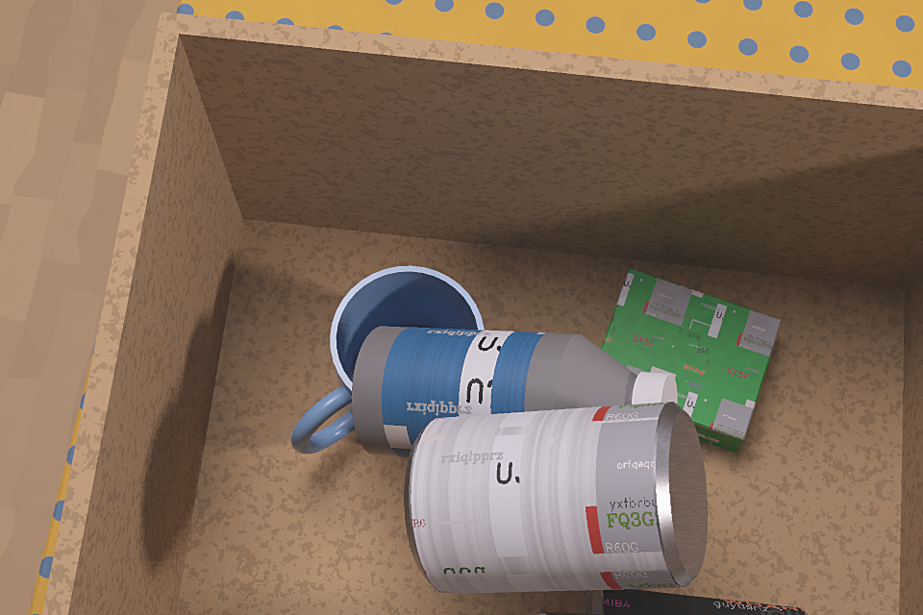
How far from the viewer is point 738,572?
2.657ft

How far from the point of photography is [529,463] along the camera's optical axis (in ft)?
1.956

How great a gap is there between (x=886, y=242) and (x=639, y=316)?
0.446 ft

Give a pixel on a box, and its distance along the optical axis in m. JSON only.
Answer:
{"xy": [695, 351], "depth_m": 0.819}

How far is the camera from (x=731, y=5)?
0.923 m

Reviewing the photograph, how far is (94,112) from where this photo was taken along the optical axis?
1.663 metres

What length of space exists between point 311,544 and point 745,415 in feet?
0.793

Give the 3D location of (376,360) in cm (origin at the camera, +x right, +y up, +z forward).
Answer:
(-3.9, -2.4, 68.9)

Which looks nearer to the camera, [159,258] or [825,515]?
[159,258]

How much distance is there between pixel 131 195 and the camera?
64.2 cm

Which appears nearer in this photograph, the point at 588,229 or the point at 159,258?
the point at 159,258

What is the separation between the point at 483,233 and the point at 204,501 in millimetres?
213

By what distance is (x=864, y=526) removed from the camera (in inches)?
32.22

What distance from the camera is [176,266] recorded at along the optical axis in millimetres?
712

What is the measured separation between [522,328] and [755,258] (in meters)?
0.135

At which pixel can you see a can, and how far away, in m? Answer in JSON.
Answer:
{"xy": [558, 500], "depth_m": 0.587}

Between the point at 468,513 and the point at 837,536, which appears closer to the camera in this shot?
the point at 468,513

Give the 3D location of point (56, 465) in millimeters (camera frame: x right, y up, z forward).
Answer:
(-411, -160, 1537)

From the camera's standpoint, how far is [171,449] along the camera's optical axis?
0.745 meters
